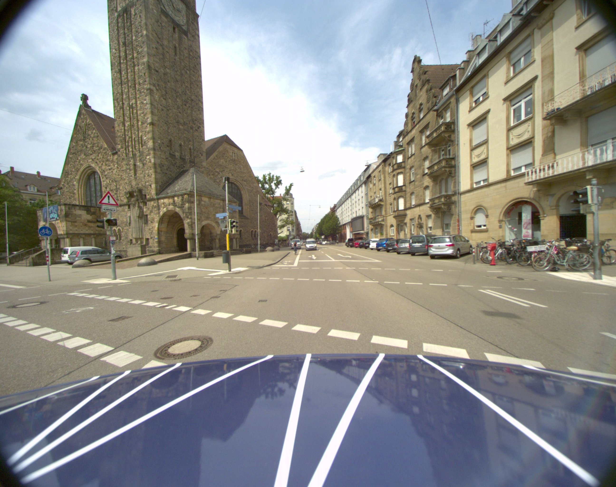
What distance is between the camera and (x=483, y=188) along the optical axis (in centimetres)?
1839

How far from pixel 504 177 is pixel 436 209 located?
7845 millimetres

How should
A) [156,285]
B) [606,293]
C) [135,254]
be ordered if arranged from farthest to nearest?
[135,254], [156,285], [606,293]

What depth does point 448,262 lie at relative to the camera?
14001 millimetres

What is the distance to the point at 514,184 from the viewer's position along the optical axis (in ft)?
51.3

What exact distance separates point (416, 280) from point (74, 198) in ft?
148

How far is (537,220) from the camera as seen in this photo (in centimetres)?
1692

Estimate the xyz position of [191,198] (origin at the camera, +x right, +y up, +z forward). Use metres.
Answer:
(-11.83, 4.79, 21.83)

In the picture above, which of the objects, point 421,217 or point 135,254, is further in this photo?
point 421,217

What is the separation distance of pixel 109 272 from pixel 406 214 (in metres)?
33.9

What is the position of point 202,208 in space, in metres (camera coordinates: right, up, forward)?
(-11.33, 4.02, 23.06)

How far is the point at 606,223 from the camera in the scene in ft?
35.9

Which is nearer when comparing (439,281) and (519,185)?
(439,281)

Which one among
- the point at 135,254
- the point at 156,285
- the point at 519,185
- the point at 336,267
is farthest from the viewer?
the point at 135,254

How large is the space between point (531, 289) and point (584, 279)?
118 inches

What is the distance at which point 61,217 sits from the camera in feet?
82.7

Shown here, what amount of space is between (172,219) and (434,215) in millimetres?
30664

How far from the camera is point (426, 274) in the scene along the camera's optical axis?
32.4 feet

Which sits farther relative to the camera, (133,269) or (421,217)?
(421,217)

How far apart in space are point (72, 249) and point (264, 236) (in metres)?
27.4

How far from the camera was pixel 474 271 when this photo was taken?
10173mm

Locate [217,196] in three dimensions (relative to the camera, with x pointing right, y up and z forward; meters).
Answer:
(-10.62, 5.67, 24.98)

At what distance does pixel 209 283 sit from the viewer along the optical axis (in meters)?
10.3
